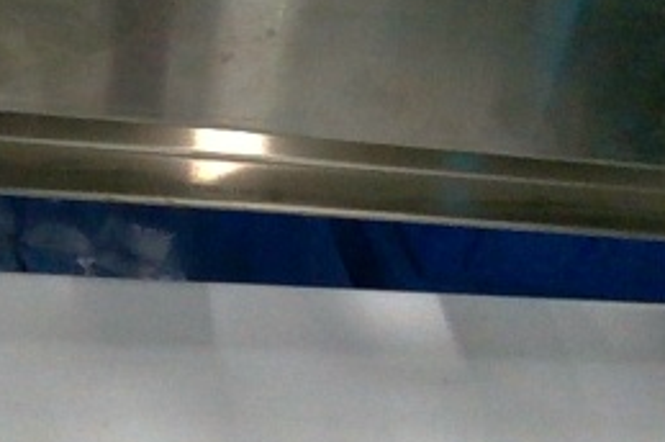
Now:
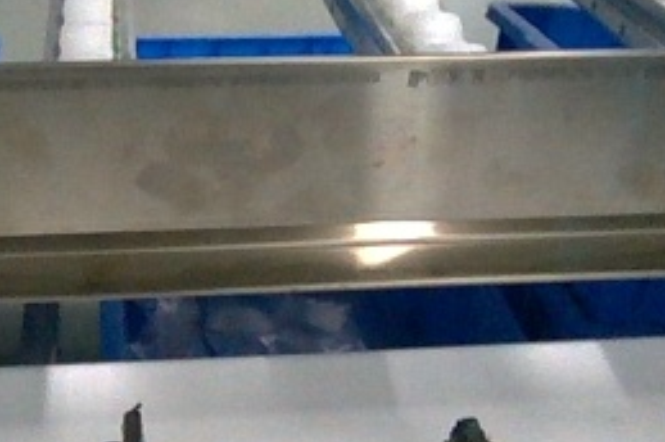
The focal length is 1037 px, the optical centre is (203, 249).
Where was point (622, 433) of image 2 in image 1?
[453, 395]
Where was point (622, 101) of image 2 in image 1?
[510, 20]
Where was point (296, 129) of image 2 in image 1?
[131, 0]
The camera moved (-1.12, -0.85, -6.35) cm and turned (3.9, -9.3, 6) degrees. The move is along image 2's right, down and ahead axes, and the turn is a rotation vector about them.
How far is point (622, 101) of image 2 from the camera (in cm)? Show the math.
Match in image 1: (510, 20)
Lens distortion: small
Corrected for the turn = (510, 20) rotated by (-3.9, 9.3, -6) degrees = (674, 40)
Disparity in y = 40 − 101 = -61 px
Pixels from centre = 40 − 249 = -209 px
Depth = (focal length × move down − pixels from centre × move ahead) ÷ disparity = (1037 × (-0.85) − (-209) × (-6.35)) ÷ (-61) = (-881.45 − 1327.15) ÷ (-61) = -2208.6 ÷ (-61) = 36.2 cm
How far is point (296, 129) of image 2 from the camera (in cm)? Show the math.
Match in image 1: (131, 0)
Lens distortion: small
Corrected for the turn = (131, 0) rotated by (-3.9, 9.3, -6) degrees = (278, 74)
Disparity in y = 74 − 129 = -55 px
Pixels from centre = 74 − 249 = -175 px
Depth = (focal length × move down − pixels from centre × move ahead) ÷ disparity = (1037 × (-0.85) − (-175) × (-6.35)) ÷ (-55) = (-881.45 − 1111.25) ÷ (-55) = -1992.7 ÷ (-55) = 36.2 cm
